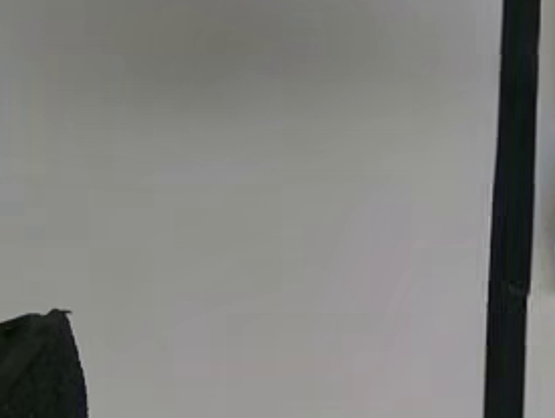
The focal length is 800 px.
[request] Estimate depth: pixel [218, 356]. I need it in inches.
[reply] 14
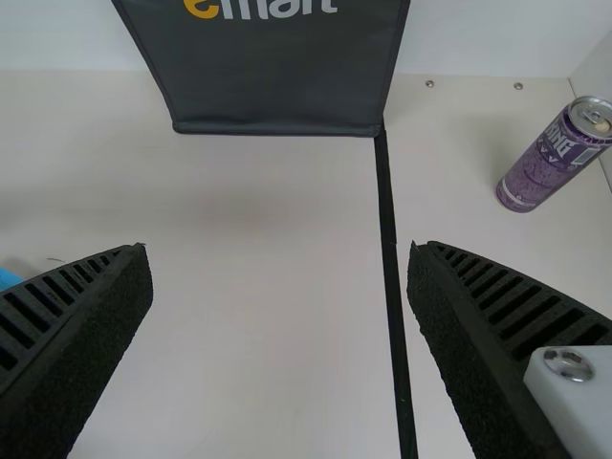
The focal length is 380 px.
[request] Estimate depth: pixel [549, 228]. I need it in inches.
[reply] 19
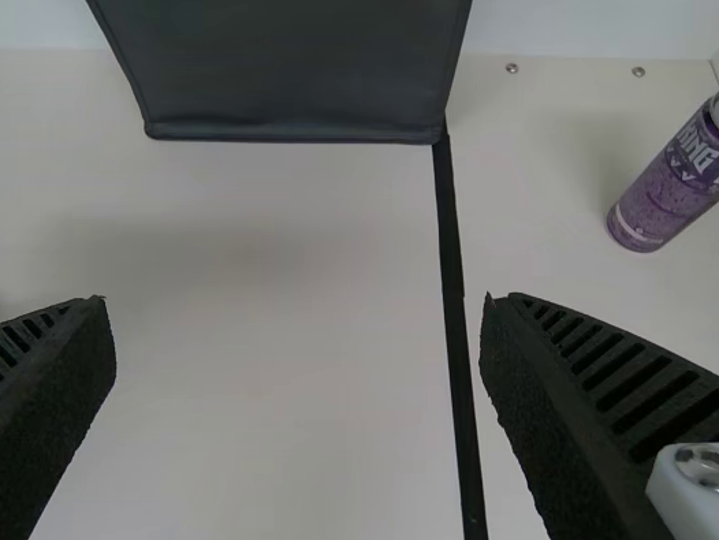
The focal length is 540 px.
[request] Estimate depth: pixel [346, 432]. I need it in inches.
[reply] 17
